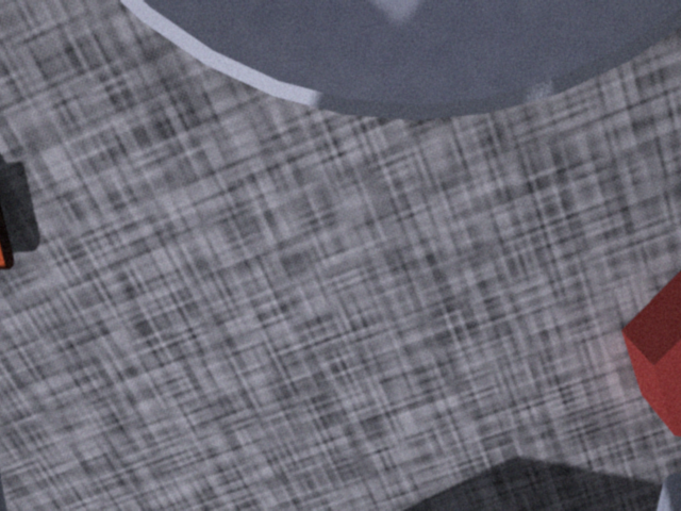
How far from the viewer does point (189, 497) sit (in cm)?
20.2

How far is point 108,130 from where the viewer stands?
6.48 inches

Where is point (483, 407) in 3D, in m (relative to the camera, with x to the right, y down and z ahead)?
(0.042, 0.044, 0.191)

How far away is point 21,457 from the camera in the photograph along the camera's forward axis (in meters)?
0.197

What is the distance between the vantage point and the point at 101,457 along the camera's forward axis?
0.197 meters

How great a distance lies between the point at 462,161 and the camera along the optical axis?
0.547 feet

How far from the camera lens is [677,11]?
12.1cm

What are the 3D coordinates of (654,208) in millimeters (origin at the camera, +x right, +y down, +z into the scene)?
(82, -12, 171)

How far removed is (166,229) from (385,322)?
0.064m

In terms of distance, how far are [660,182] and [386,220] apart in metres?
0.071

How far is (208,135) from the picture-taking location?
16.5 centimetres

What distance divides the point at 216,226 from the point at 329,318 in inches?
1.57

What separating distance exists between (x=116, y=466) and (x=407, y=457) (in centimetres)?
8.8

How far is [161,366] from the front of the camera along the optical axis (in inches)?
7.35

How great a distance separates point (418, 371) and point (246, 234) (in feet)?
0.205

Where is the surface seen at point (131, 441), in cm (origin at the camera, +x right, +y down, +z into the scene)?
(-6.2, 5.5, 19.5)

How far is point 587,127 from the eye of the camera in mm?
164
